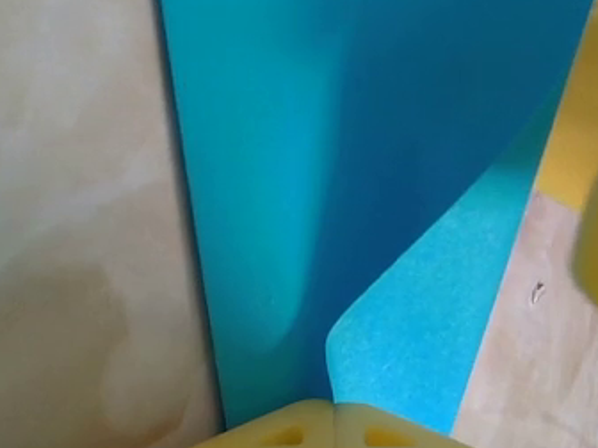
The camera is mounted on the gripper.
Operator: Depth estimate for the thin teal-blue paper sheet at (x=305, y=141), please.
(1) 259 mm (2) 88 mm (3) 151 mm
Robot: (2)
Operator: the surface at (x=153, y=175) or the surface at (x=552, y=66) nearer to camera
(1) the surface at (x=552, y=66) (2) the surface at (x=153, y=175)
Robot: (2)
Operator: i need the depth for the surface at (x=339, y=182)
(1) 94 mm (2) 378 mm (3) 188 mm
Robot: (1)
